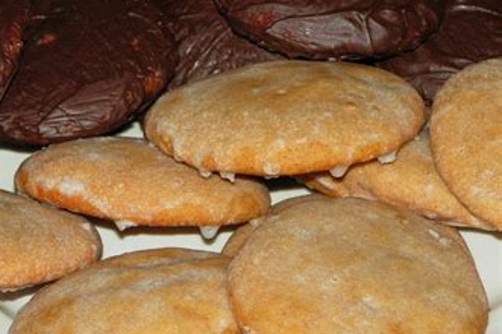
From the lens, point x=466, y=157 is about 56.1 cm away.
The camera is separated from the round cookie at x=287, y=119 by 55.8 cm.
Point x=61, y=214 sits 57.4 cm from the camera.
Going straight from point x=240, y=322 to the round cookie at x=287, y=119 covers 6.9 cm.
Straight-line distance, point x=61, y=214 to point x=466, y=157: 12.4 cm.
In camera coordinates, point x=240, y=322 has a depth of 52.3 cm.
